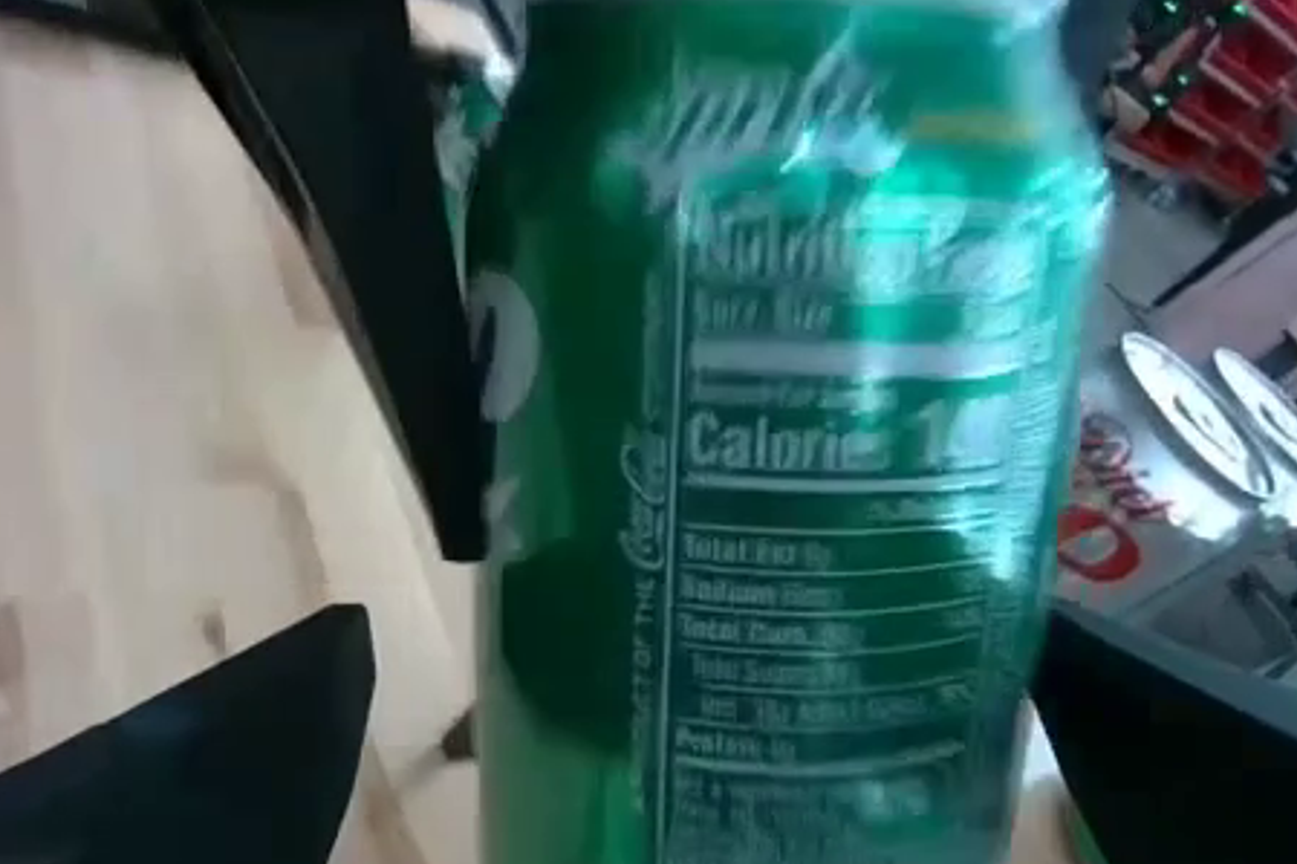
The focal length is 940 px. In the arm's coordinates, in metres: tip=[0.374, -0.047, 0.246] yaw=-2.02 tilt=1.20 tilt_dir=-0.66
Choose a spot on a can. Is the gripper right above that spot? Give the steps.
Can: at (772, 504)
Spot straight below the gripper: below the image
Error right in the image ≈ -0.016 m
Error up in the image ≈ -0.011 m (as if seen from straight overhead; perspective puts the point's pixel above the landing spot)
Image right, in the arm's axes = (cos(yaw), sin(yaw)) = (cos(-2.02), sin(-2.02)) = (-0.434, -0.901)
Image up, in the arm's axes = (-sin(yaw), cos(yaw)) = (0.901, -0.434)
Move = error right * image right + error up * image up = -0.016 * (-0.434, -0.901) + (-0.011) * (0.901, -0.434) = (-0.003, 0.019) m
Goal = tip + move = (0.374, -0.047) + (-0.003, 0.019) = (0.371, -0.028) m
Length of the move = sqrt((-0.003)^2 + 0.019^2) = 0.019 m
Lined up (within 0.02 m)? 0.019 < 0.02, so yes
